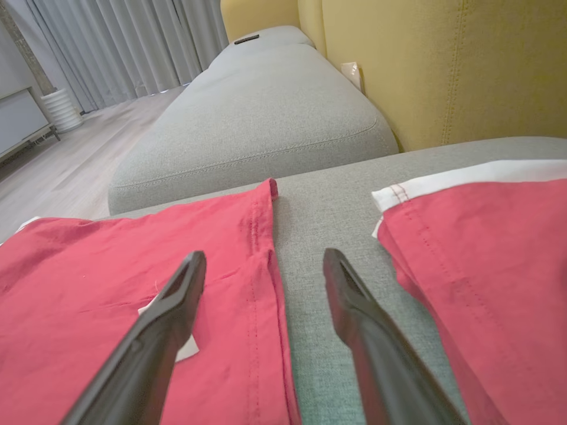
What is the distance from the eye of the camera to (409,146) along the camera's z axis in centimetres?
51.4

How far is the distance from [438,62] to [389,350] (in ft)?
1.46

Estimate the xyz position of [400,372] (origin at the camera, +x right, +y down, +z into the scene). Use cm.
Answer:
(2.5, 3.4, 6.1)

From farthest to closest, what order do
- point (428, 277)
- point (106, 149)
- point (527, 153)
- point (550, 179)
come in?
point (106, 149), point (527, 153), point (550, 179), point (428, 277)

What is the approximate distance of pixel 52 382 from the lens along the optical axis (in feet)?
0.49

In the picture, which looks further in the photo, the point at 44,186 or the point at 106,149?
the point at 106,149

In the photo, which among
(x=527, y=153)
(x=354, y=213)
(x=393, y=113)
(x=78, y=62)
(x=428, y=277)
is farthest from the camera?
(x=78, y=62)

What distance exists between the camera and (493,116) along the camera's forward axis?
1.329 feet

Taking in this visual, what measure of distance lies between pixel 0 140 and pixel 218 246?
2791mm

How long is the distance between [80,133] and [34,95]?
45.2 cm

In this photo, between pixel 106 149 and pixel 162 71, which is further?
pixel 162 71

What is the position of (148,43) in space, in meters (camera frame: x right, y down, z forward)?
(-1.495, -1.869, 3.216)

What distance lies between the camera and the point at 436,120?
44.3 cm

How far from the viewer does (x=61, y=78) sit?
3.25m

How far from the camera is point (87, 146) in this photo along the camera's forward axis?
2165 millimetres

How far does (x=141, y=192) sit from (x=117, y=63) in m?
3.67

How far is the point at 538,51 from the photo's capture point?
1.176 ft

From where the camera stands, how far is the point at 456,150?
1.073 ft

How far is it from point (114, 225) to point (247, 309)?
0.22m

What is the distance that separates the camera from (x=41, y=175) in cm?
185.4

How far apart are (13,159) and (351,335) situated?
345.7cm

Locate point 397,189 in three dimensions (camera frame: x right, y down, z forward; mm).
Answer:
(69, -14, 184)
